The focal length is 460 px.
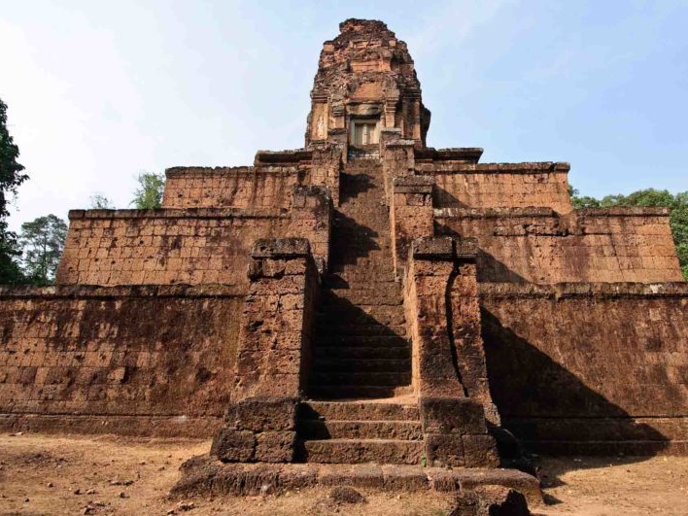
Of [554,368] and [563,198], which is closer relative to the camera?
[554,368]

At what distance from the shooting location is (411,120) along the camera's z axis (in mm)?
18952

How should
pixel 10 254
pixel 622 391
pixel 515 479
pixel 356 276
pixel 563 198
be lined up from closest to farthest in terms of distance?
pixel 515 479 → pixel 622 391 → pixel 356 276 → pixel 563 198 → pixel 10 254

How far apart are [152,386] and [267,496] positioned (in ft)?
13.0

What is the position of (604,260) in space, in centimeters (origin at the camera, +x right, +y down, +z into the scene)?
(634, 7, 1099)

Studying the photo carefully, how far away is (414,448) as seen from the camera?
492 centimetres

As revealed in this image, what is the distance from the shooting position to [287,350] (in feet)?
19.0

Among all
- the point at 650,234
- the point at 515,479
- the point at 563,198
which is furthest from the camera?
the point at 563,198

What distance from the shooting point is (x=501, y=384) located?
720 centimetres

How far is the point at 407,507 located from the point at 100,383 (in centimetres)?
586

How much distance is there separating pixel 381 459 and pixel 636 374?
4.93 meters

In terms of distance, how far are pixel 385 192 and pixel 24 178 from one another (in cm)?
1355

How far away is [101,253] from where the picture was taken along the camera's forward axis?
1194 cm

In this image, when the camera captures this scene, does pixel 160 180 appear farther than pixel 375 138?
Yes

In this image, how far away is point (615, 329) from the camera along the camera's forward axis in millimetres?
7524

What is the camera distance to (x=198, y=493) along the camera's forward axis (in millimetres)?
4469

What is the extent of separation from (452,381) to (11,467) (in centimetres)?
546

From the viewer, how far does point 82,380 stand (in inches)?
304

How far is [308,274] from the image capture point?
6619mm

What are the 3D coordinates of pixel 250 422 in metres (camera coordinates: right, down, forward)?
(-1.04, 1.82, 5.11)

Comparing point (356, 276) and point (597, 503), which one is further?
point (356, 276)

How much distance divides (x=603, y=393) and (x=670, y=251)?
6.03 meters

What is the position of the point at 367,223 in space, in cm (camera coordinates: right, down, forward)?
(58, -82, 1099)
